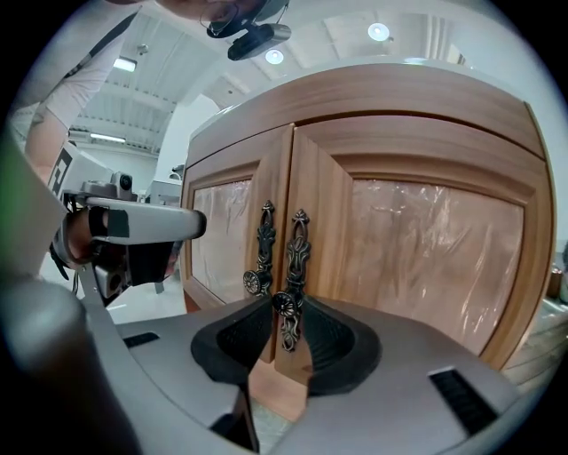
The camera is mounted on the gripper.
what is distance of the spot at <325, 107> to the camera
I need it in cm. 11.3 cm
